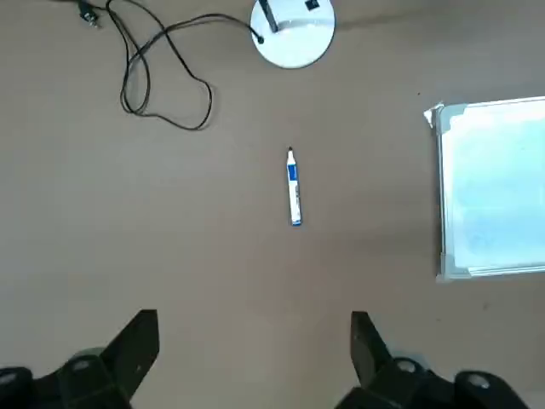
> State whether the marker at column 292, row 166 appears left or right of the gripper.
right
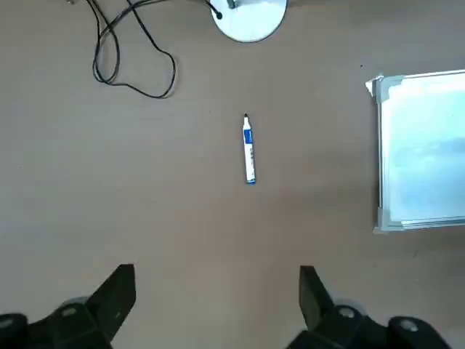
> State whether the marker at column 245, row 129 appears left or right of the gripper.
right
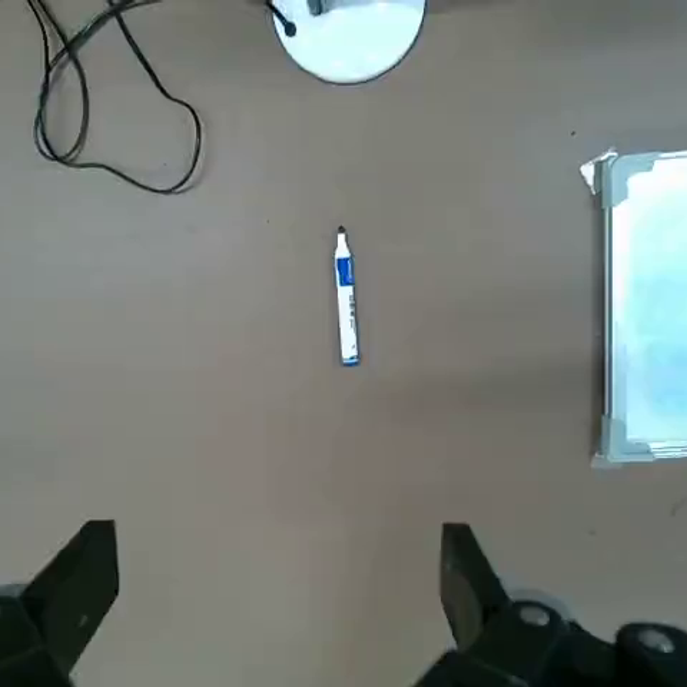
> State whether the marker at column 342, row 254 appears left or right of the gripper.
right
